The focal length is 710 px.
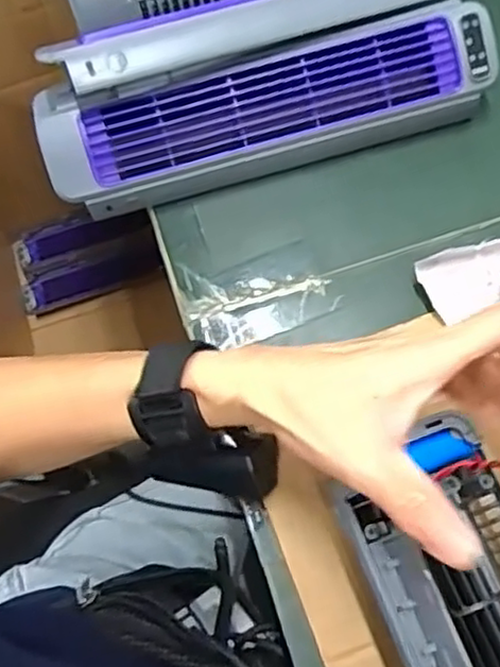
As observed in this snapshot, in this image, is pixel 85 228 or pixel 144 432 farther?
pixel 85 228

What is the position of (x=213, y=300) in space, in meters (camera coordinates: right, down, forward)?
(-0.023, -0.021, 0.456)

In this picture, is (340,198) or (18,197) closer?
(340,198)

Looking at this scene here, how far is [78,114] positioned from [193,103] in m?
0.072

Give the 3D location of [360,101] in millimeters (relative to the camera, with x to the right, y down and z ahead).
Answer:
(72, -151, 461)

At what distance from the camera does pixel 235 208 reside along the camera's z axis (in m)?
0.479

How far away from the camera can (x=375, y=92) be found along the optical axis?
459 mm

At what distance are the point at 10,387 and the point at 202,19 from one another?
25.0 cm

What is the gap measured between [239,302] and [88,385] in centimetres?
13.6

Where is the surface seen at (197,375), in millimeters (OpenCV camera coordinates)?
(-24, 20, 330)

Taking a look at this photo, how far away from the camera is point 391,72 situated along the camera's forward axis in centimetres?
45.9

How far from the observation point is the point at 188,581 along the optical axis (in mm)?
492

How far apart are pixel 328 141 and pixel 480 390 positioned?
195mm

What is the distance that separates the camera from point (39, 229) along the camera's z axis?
117.4 centimetres

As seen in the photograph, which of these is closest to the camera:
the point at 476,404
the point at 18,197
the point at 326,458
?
the point at 326,458

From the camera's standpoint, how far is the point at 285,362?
32.6 centimetres

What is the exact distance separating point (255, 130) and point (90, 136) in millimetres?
105

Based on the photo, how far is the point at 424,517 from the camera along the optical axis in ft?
0.928

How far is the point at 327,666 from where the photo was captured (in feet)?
1.239

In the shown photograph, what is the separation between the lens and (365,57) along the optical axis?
455mm

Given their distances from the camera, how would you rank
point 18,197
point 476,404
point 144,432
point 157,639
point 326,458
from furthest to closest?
point 18,197 → point 157,639 → point 476,404 → point 144,432 → point 326,458

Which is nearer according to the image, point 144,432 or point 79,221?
point 144,432

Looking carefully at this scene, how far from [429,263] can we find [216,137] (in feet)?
0.523
